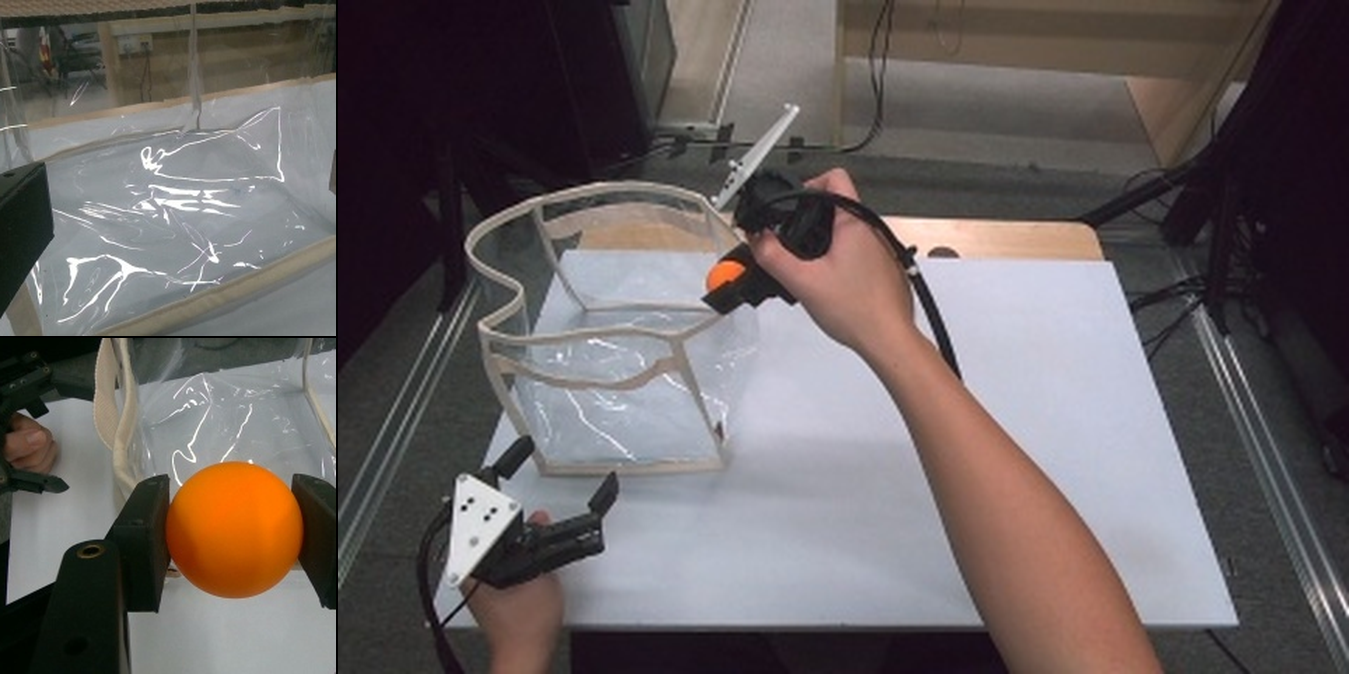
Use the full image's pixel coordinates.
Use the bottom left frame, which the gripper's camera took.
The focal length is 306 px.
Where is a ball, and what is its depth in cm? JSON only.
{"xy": [233, 529], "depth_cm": 8.6}
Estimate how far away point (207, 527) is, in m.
0.087
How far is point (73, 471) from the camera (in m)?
0.378
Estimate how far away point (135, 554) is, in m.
0.078
